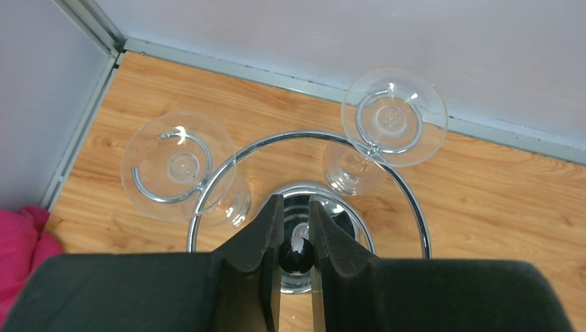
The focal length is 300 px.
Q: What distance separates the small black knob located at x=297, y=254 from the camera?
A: 107 millimetres
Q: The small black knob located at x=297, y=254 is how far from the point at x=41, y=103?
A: 491 millimetres
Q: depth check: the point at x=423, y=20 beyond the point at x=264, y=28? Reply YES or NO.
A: NO
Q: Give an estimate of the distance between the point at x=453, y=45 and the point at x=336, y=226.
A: 320 millimetres
